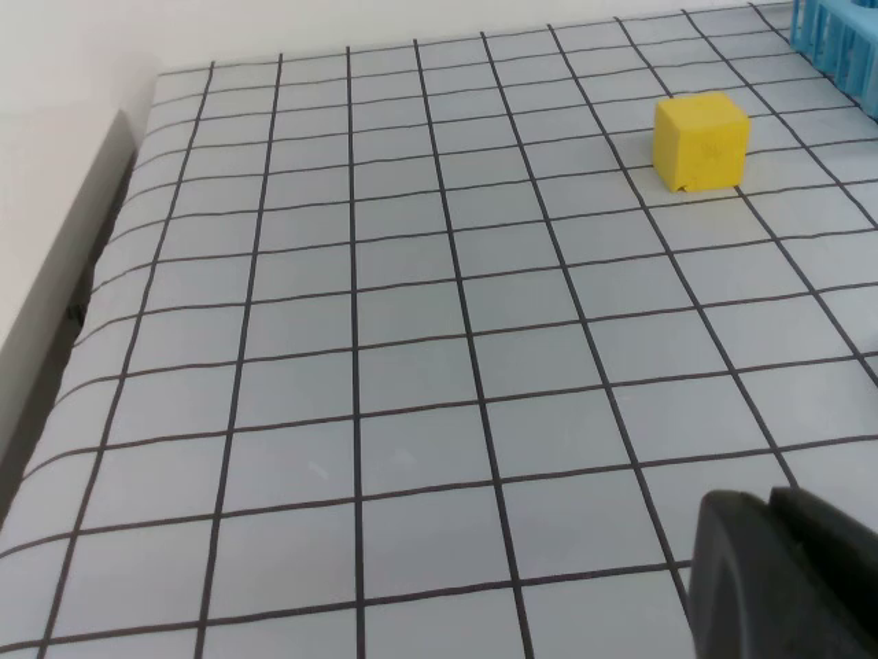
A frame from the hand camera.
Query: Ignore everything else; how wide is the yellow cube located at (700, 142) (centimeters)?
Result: 4.8
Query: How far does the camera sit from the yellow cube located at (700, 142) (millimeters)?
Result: 414
